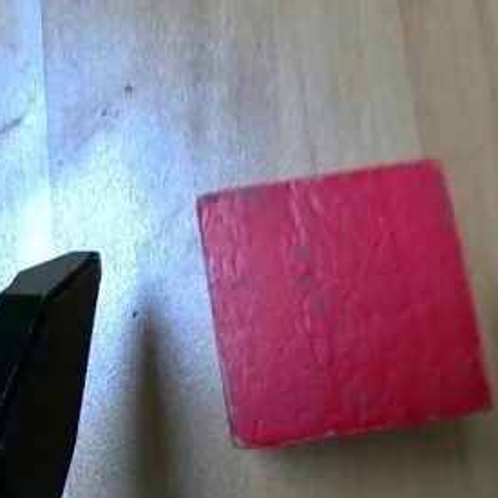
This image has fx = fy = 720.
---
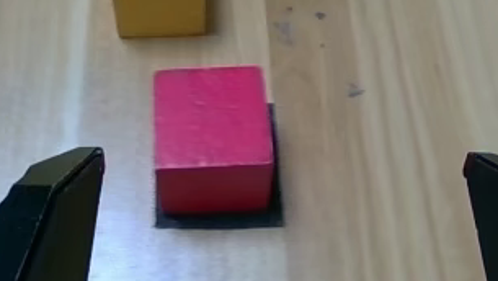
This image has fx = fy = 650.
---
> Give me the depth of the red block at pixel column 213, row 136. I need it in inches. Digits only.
8.6
